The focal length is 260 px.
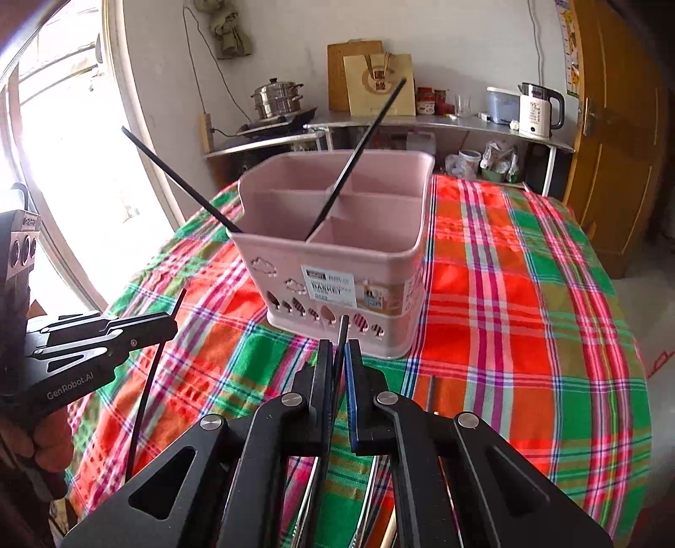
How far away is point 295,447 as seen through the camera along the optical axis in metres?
0.066

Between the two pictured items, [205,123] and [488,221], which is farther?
[205,123]

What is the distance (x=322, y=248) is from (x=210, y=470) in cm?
13.0

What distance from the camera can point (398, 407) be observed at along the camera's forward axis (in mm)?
75

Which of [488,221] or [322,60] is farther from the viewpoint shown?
[322,60]

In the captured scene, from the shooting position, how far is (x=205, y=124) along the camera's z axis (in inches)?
43.55

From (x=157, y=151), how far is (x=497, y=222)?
140.6cm

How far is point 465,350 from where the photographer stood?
20.0cm

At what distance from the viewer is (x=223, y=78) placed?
3.647ft

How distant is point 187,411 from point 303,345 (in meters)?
0.133

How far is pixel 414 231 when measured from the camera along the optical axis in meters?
0.170

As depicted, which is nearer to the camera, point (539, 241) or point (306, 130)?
point (539, 241)

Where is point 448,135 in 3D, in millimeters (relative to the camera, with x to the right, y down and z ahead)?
(624, -818, 1169)

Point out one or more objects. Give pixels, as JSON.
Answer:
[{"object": "dark stick", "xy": [343, 332]}]

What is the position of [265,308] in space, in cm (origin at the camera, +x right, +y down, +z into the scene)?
(-7.6, 2.7, 27.4)

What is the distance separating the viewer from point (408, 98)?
0.937 metres

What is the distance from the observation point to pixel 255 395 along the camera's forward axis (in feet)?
0.664

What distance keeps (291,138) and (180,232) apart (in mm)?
801
